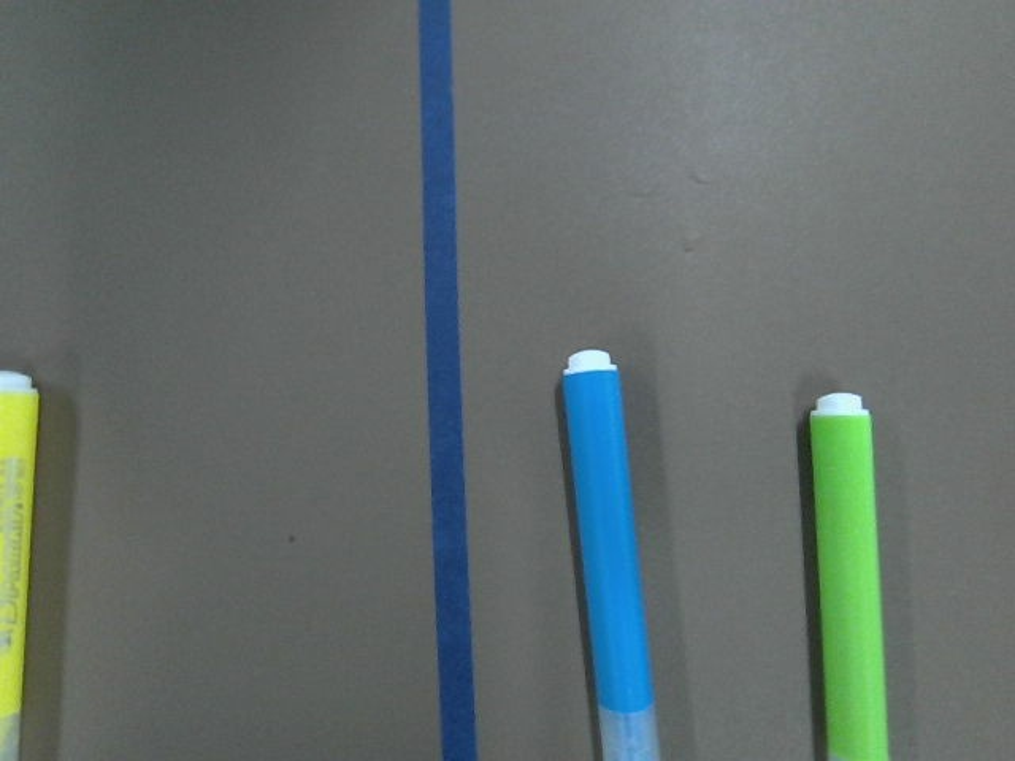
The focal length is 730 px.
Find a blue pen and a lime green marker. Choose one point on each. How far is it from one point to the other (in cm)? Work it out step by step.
Blue pen: pixel (593, 403), depth ≈ 20.3 cm
Lime green marker: pixel (841, 420), depth ≈ 20.0 cm
Gap in the image plane ≈ 6.8 cm
Depth gap = 20.3 - 20.0 = 0.3 cm
Distance = √(gap in the image plane² + depth gap²) = √(6.8² + 0.3²) = 6.8 cm
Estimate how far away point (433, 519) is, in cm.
21.5
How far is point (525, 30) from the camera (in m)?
0.227
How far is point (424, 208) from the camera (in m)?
0.223
